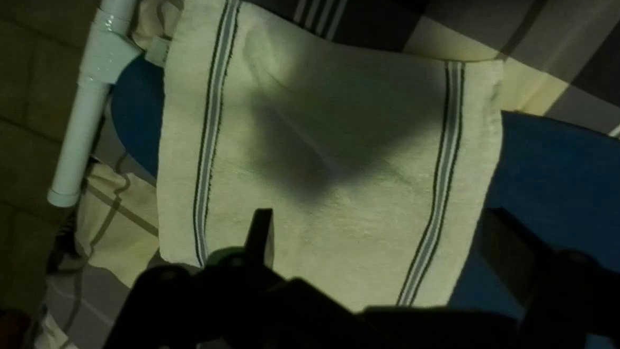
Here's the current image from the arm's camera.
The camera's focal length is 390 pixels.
Question: Report the depth value at the white tube at pixel (88, 105). Give it in centimeters.
Answer: 41.6 centimeters

Question: Range to the point at (405, 273), in centimeters?
Answer: 37.2 centimeters

Question: In three-dimensional space, how far apart are the cream towel at pixel (331, 227) and the white tube at pixel (88, 105), in centimeters?
Answer: 29.1 centimeters

Question: What's the depth to the point at (132, 102), in centimeters?
Answer: 36.9 centimeters

